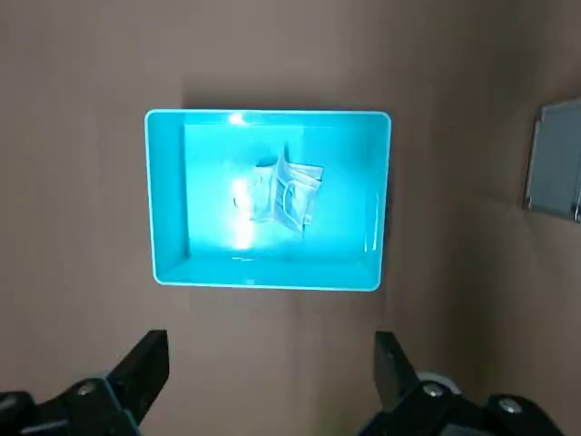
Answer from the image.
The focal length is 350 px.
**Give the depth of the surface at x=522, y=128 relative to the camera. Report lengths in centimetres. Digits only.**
53.5

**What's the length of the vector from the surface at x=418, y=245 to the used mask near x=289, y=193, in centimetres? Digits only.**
22.8

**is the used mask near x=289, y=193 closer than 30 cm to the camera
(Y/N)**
N.

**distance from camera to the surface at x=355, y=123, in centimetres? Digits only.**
51.9

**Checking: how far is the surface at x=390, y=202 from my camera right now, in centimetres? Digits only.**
56.5

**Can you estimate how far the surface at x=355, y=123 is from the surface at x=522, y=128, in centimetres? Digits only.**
26.0

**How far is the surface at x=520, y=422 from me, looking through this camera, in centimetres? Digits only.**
8.3

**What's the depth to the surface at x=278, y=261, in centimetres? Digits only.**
58.8

